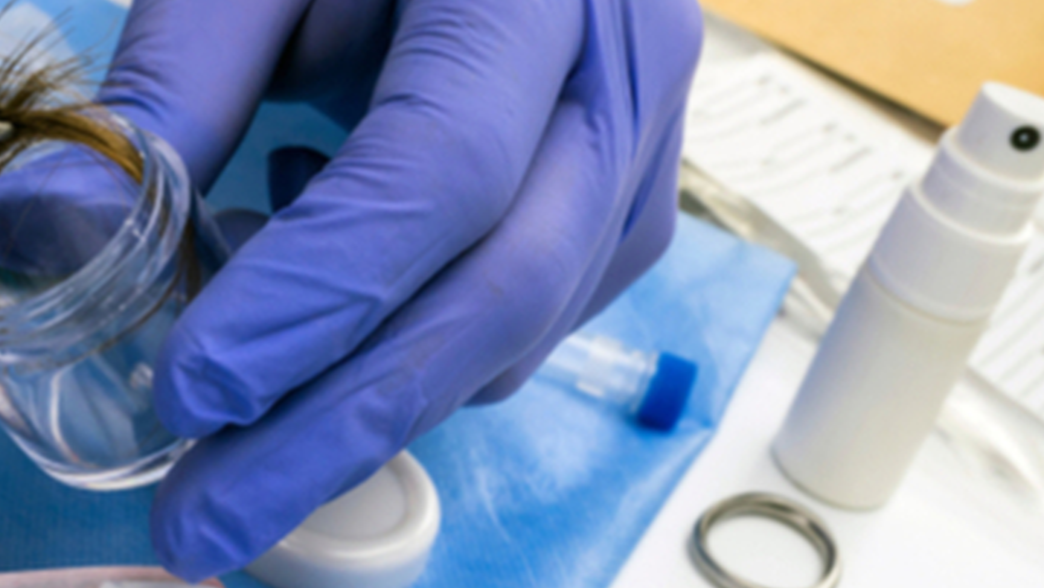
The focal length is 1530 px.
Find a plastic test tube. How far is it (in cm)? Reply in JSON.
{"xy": [626, 379], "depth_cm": 32.1}
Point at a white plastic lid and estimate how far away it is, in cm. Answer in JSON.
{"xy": [359, 539], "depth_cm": 26.5}
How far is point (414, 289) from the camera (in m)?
0.245
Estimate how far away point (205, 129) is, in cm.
27.3
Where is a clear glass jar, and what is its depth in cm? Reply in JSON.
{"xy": [79, 333], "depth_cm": 22.5}
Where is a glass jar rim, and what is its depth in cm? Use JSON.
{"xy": [71, 283], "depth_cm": 21.7}
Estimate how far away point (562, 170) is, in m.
0.263
